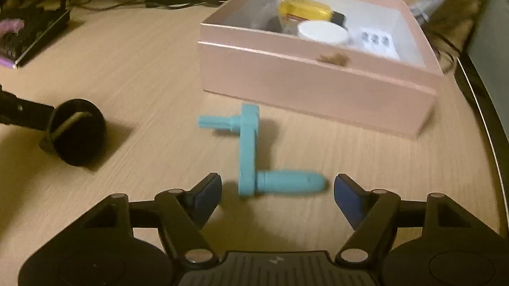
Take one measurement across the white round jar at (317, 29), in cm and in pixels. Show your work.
Actual span ≈ 5.4 cm
Edges: (297, 26), (349, 36)
Apparent span = √((349 - 297)² + (36 - 26)²) = 53 px
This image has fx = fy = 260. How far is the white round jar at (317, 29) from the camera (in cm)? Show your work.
Distance = focal length · actual span / apparent span = 260 · 5.4 / 53 = 26.5 cm
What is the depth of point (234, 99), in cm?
22.8
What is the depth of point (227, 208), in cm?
15.3
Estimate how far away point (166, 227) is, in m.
0.067
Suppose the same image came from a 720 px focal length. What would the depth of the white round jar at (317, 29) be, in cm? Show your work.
Distance = focal length · actual span / apparent span = 720 · 5.4 / 53 = 73.4 cm
